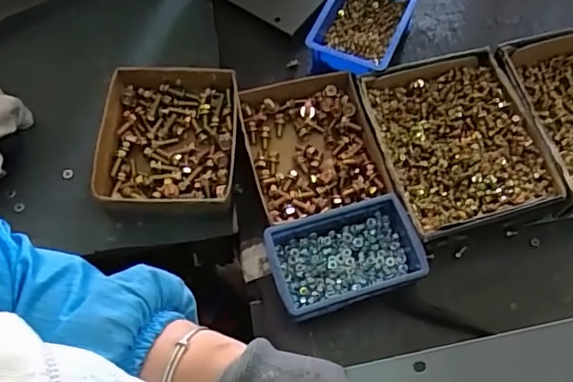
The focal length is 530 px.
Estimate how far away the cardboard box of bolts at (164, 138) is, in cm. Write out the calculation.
Endpoints: (96, 139), (236, 139)
Actual size ≈ 15.3 cm
Size in pixels = 236 − 96 = 140 px
Depth = focal length × actual size / size in pixels = 530 × 15.3 / 140 = 57.9 cm
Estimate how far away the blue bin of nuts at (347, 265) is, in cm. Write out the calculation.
Endpoints: (272, 277), (416, 233)
Actual size ≈ 15.1 cm
Size in pixels = √((416 − 272)² + (277 − 233)²) = 151 px
Depth = focal length × actual size / size in pixels = 530 × 15.1 / 151 = 53.0 cm
